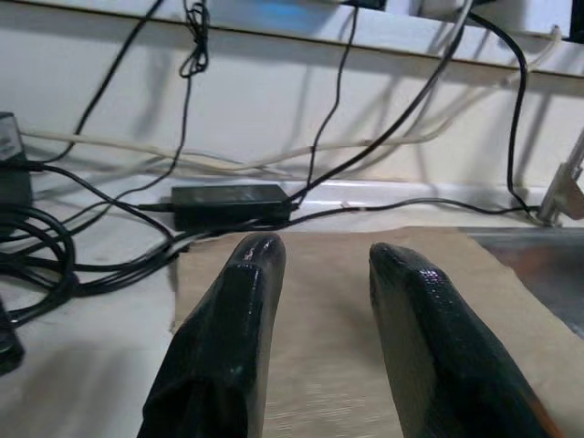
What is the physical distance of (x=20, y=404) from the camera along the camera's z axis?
214 millimetres

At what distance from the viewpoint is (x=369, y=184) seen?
1.712 ft

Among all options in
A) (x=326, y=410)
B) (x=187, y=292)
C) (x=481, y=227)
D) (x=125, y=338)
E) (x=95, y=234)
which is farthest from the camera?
(x=481, y=227)

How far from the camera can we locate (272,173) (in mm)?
468

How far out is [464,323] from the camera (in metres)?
0.065

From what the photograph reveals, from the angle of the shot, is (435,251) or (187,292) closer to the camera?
(187,292)

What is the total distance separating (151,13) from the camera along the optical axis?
1.167 feet

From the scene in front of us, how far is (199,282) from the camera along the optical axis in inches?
12.53

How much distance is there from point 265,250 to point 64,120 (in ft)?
1.356

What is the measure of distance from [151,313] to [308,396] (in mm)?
138

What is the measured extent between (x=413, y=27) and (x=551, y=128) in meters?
0.302

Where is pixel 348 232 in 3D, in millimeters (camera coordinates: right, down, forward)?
(63, 17, 451)

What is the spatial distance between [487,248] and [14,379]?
502mm

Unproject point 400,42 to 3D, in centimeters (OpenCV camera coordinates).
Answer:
(11.9, -20.2, 42.3)

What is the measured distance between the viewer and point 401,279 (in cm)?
7.9

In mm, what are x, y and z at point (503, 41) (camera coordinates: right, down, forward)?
(251, -215, 449)

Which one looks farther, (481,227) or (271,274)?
(481,227)

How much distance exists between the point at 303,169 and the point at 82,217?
0.842 ft

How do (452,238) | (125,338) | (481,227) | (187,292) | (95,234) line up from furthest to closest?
(481,227) → (452,238) → (95,234) → (187,292) → (125,338)

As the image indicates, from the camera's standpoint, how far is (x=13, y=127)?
358mm

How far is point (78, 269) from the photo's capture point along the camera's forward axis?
31.6 centimetres

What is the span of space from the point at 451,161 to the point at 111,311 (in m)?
0.480

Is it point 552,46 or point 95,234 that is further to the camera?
point 552,46
